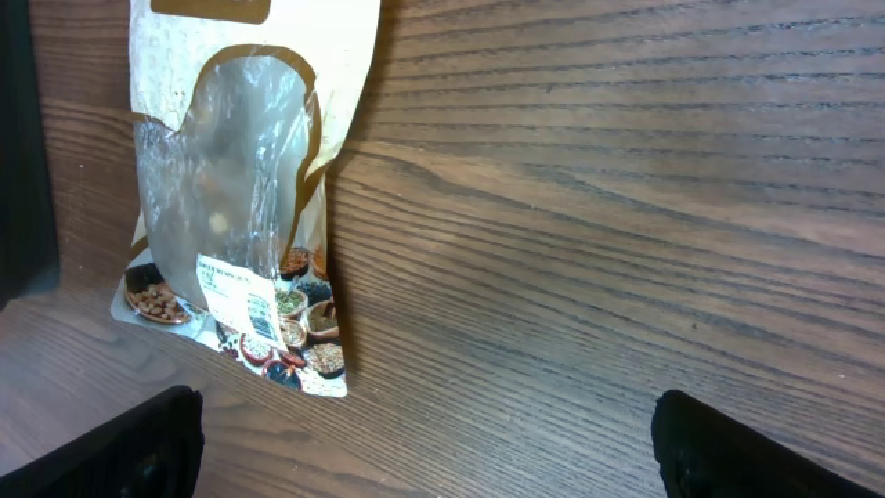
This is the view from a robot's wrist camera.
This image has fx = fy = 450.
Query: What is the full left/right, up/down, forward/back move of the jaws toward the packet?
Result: Left by 7.6 centimeters; up by 6.2 centimeters; forward by 12.1 centimeters.
